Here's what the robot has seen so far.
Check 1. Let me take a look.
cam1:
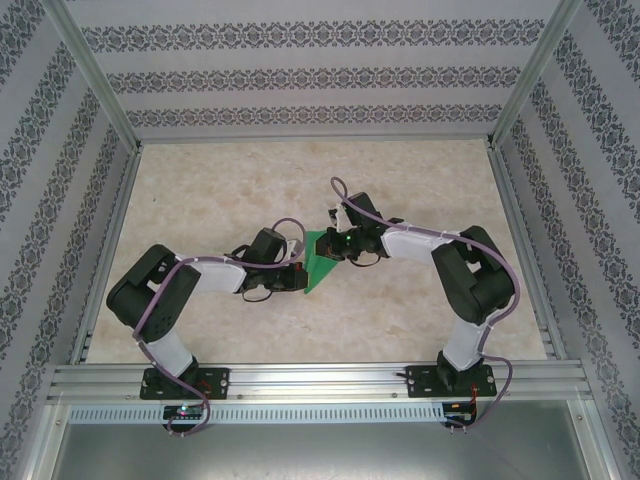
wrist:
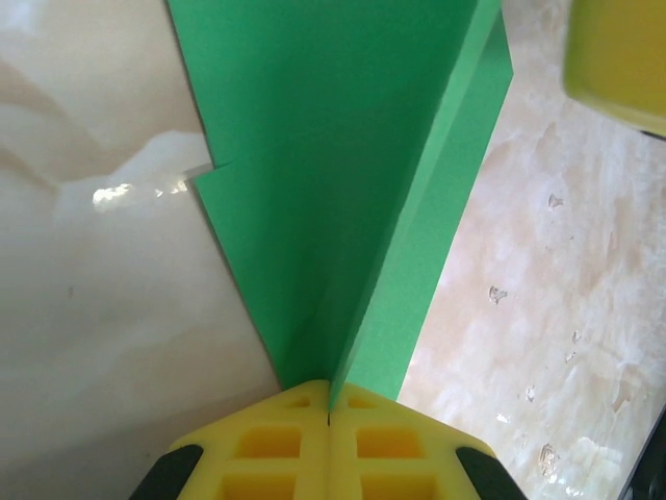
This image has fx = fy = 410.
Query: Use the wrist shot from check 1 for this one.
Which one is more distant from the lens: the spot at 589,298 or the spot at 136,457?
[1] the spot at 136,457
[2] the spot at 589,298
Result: 2
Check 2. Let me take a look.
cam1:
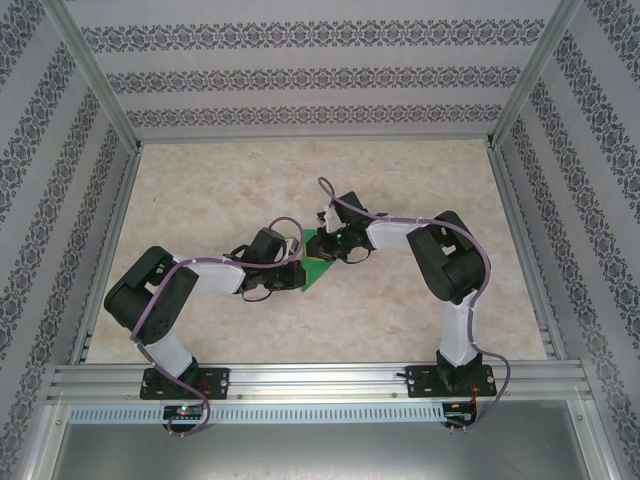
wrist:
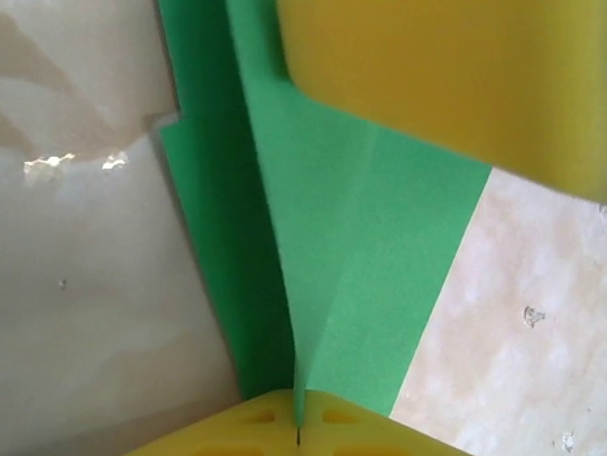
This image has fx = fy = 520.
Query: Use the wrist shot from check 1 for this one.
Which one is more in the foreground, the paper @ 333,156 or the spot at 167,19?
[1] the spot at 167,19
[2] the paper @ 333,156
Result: 1
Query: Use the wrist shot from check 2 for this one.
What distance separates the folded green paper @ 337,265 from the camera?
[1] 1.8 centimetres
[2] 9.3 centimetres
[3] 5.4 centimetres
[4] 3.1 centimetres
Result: 2
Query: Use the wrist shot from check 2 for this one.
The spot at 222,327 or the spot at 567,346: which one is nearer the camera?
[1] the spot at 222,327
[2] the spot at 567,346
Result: 1
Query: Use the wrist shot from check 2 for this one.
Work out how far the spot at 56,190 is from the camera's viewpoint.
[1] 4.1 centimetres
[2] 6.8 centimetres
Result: 2
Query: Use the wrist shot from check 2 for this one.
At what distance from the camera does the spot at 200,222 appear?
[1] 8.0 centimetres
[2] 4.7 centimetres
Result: 1
